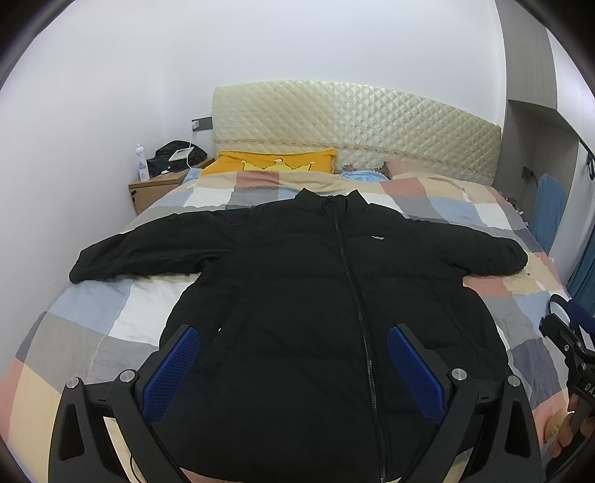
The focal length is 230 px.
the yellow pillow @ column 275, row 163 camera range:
38.7 in
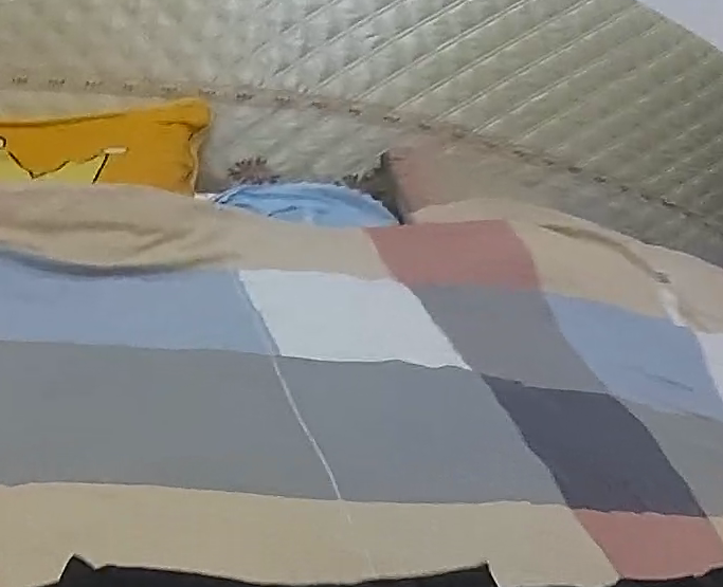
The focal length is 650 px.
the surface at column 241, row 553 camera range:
13.1 in
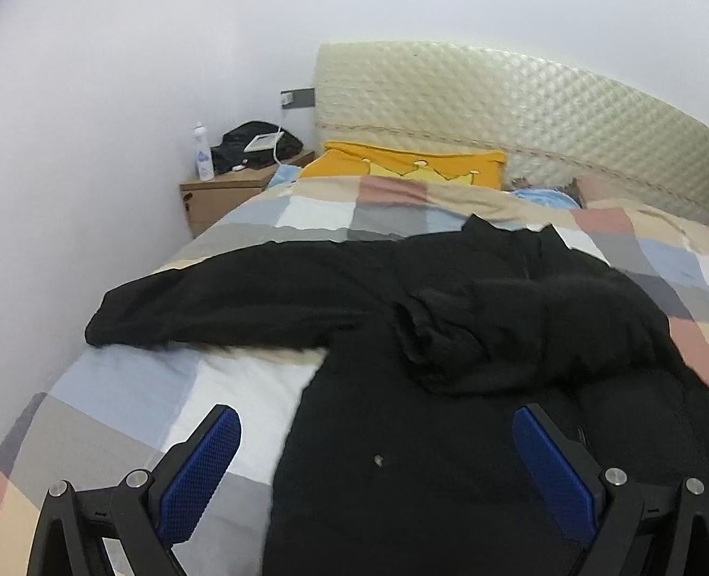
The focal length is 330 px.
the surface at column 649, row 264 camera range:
23.6 in
